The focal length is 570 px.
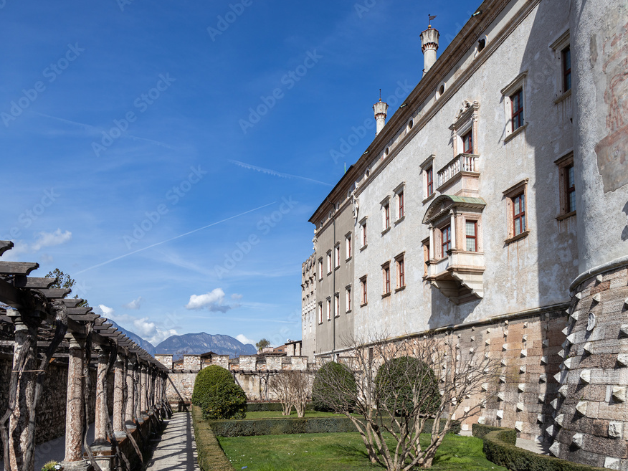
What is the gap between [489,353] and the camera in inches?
692

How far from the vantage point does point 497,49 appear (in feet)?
61.0

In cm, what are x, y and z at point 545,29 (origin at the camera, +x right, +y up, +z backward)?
(650, 580, -1597)

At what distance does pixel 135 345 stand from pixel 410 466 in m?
8.68

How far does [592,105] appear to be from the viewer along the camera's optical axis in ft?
38.1

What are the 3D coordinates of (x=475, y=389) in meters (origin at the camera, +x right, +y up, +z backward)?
(5.13, -4.89, -18.05)

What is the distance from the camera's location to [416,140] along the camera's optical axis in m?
25.3

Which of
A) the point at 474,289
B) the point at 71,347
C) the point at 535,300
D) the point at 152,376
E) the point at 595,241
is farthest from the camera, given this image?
the point at 152,376

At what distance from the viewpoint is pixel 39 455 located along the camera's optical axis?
14.4m

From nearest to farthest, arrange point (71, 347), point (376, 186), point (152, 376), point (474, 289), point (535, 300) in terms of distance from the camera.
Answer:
point (71, 347) → point (535, 300) → point (474, 289) → point (152, 376) → point (376, 186)

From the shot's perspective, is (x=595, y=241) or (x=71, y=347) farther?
(x=595, y=241)

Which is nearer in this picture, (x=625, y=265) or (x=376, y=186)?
(x=625, y=265)

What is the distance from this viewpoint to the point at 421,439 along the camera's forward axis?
55.6ft

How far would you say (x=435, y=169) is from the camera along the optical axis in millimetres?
23105

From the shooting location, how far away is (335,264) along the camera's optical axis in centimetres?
3901

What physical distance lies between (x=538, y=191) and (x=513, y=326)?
155 inches

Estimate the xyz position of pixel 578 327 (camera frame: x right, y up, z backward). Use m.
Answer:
(5.23, -1.81, -11.21)

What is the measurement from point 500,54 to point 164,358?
27.6 metres

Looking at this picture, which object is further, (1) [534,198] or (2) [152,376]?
(2) [152,376]

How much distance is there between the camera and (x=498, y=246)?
1787 cm

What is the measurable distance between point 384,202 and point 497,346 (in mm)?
13374

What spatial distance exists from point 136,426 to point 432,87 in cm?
1700

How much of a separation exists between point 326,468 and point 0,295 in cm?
841
